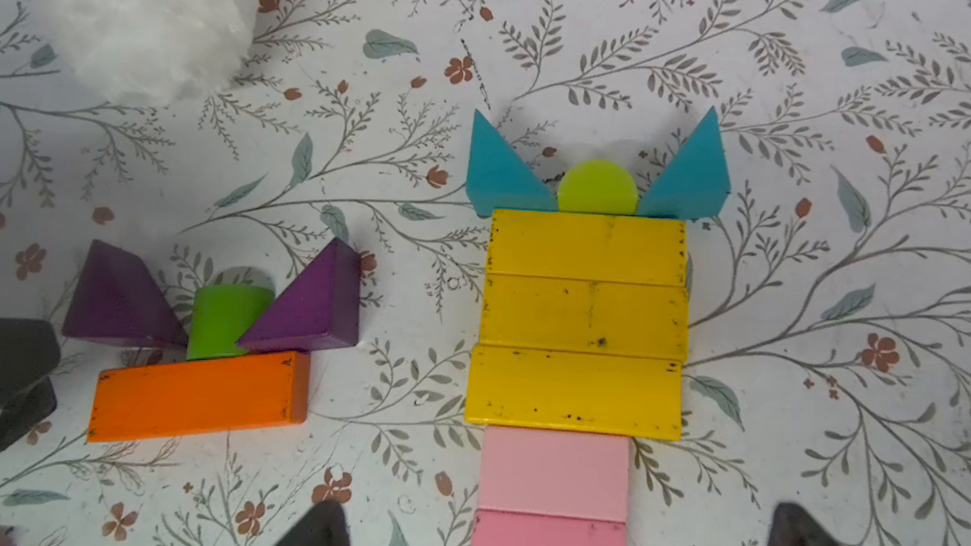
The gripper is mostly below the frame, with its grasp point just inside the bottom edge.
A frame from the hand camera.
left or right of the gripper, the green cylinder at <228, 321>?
The answer is left.

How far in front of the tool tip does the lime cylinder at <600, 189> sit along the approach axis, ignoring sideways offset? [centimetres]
16.5 cm more.

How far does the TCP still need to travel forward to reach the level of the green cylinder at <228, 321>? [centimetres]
The green cylinder at <228, 321>: 14.2 cm.

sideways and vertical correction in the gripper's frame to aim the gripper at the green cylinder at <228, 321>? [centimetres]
To line the gripper up with the green cylinder at <228, 321> in its own frame, it should move 15.1 cm left and 6.1 cm down.

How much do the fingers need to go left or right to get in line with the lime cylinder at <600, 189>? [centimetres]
Roughly 1.6 cm right for the lime cylinder at <600, 189>.

